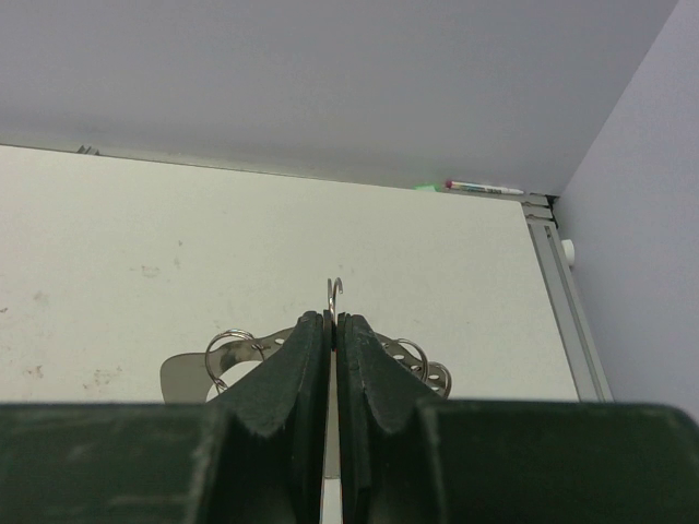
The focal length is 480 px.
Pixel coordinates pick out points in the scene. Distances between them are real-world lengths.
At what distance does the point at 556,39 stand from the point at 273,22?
0.35 metres

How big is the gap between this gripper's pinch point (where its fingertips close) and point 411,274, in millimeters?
482

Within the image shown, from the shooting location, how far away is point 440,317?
1.914 ft

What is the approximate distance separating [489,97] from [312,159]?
0.28m

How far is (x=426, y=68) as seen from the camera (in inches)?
24.54

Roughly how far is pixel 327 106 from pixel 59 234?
394mm

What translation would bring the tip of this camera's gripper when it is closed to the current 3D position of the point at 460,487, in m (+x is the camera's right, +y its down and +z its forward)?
(0.013, -0.003, -0.117)

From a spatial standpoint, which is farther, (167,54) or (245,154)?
(245,154)

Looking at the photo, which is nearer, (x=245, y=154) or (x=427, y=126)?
(x=427, y=126)

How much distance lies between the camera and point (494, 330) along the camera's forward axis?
0.58 metres

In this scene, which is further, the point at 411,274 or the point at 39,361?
the point at 411,274

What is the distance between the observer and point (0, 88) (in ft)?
2.19

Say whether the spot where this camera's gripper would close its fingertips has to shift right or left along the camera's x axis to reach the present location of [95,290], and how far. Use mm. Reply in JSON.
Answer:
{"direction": "left", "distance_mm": 292}

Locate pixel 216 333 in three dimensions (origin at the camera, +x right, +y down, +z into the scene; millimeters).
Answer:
(-149, 80, 532)

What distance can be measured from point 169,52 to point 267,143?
183 millimetres

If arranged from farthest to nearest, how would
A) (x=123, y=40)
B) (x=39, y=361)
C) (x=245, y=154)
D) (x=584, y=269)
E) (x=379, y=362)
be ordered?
(x=245, y=154)
(x=584, y=269)
(x=123, y=40)
(x=39, y=361)
(x=379, y=362)

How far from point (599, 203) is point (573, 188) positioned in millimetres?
77

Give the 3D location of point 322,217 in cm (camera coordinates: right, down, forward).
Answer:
(-3.8, -6.3, 67.1)

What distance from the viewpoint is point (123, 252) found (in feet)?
1.93

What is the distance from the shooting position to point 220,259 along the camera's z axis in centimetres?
60.2

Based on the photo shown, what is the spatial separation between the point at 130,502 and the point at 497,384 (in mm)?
548

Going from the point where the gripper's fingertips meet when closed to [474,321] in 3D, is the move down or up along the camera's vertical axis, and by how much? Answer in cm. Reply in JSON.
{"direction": "down", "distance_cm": 5.5}

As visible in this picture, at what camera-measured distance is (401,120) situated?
0.69 m

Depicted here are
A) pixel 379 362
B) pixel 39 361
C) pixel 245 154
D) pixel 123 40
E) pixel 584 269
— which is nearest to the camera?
pixel 379 362

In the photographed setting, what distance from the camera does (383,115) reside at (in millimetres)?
682

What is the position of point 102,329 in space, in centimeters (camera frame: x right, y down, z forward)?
(-27.3, 7.4, 51.7)

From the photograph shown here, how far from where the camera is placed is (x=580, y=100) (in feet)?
2.14
